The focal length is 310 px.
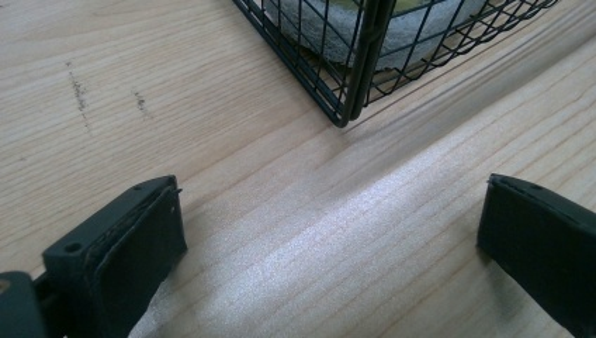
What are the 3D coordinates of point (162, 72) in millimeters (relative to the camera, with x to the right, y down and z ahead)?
(-58, -42, 131)

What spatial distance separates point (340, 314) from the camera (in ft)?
0.29

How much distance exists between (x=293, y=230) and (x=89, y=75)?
0.364 feet

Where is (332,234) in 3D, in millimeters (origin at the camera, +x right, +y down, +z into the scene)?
(11, 21, 99)

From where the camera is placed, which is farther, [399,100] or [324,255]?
[399,100]

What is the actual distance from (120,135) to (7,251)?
0.163ft

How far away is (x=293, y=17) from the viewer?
12.0 cm

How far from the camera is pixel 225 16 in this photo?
0.15 m

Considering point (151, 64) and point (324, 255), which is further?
point (151, 64)

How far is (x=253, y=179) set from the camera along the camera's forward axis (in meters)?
0.11

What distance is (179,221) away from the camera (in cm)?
8.3

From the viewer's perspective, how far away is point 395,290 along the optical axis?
9.1 centimetres

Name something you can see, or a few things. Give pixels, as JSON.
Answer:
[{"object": "mesh", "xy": [415, 40]}]

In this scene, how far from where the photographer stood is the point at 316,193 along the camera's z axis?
10.5cm

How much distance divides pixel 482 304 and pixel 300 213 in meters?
0.06

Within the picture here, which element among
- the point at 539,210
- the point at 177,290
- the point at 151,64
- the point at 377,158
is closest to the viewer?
the point at 539,210

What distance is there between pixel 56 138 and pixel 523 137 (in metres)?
0.18

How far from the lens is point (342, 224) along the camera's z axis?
10.0 centimetres
